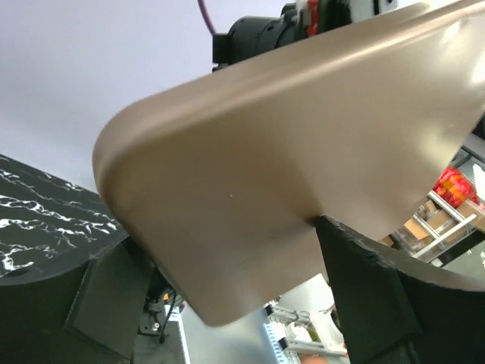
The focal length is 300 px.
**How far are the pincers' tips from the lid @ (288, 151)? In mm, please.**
about 58mm

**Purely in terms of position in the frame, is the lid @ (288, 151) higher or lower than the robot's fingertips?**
higher

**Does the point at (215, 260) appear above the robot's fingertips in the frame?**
no

